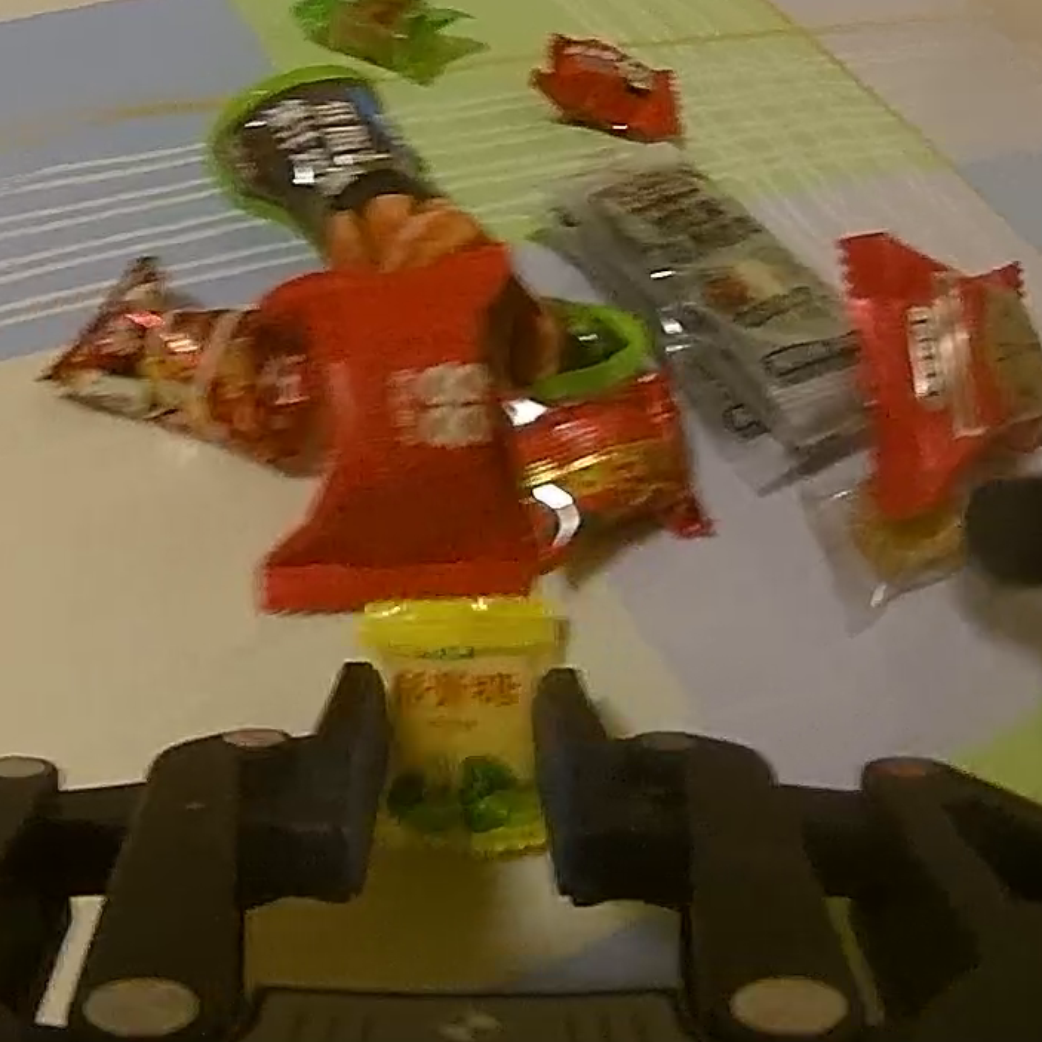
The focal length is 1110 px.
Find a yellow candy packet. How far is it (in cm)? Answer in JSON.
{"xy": [458, 664], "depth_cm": 13.8}
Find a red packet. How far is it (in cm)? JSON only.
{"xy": [606, 89], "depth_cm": 28.1}
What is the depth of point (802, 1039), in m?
0.056
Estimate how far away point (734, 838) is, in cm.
8.2
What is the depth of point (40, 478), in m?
0.199
